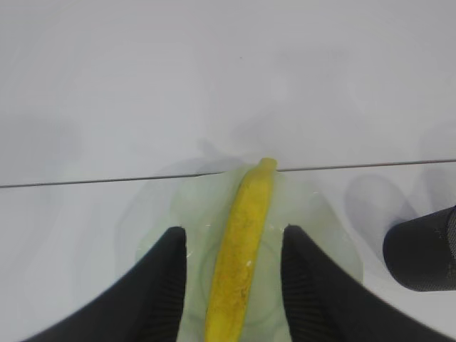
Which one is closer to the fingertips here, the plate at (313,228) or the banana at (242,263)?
the banana
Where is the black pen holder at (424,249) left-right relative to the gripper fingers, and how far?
right: 18.8 centimeters
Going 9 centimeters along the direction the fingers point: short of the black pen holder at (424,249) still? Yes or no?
yes
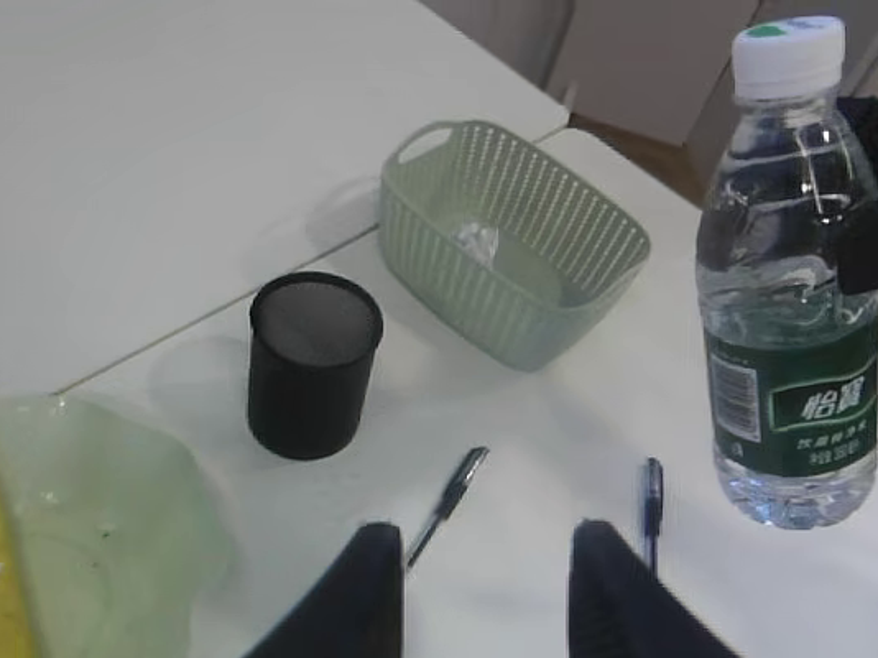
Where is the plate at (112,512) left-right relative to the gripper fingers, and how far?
left: 22.2 centimeters
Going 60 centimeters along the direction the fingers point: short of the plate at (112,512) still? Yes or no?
no
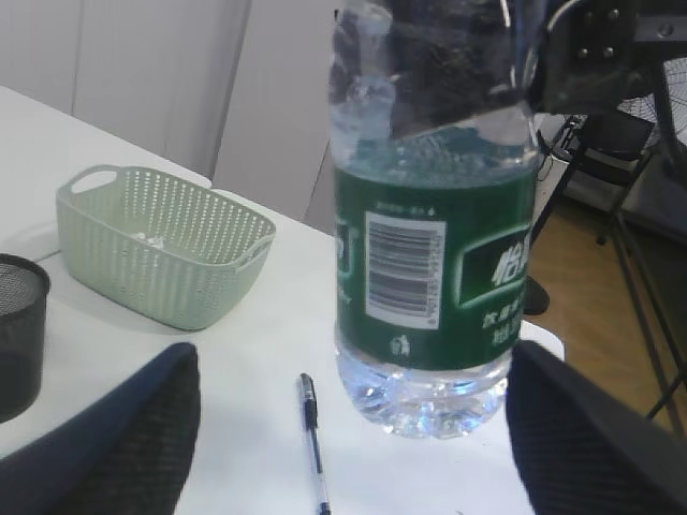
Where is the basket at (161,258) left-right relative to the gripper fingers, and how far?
left: 17.5 centimeters
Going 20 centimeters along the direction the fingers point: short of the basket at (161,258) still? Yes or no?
yes
